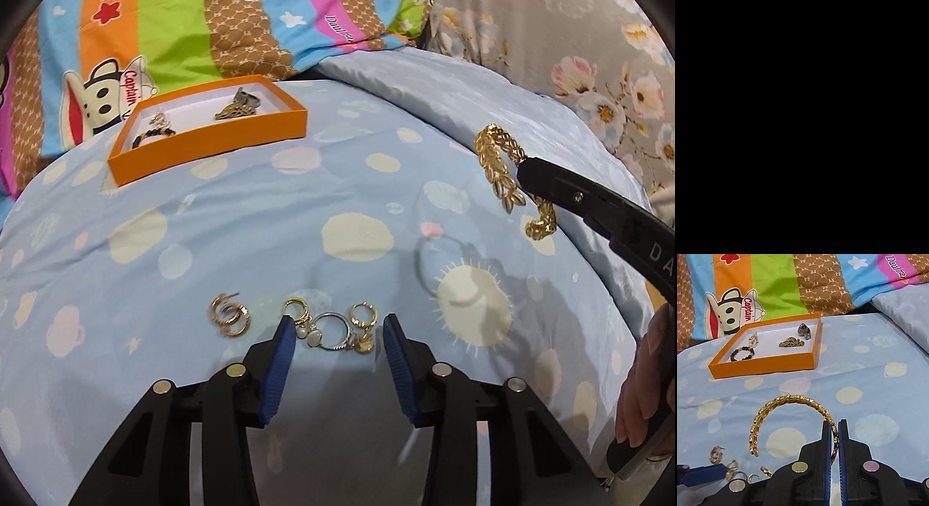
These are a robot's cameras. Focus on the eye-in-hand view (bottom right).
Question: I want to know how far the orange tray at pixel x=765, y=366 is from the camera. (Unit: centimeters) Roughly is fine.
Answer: 34

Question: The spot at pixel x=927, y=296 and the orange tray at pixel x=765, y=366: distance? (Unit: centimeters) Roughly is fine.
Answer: 45

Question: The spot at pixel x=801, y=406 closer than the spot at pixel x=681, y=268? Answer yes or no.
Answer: yes

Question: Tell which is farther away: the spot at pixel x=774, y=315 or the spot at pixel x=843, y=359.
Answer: spot at pixel x=774, y=315

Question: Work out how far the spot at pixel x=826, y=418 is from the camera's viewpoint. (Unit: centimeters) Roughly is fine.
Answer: 13

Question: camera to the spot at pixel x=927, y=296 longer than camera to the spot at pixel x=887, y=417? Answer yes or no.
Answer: yes

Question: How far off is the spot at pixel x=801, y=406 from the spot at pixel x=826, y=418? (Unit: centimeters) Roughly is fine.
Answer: 14

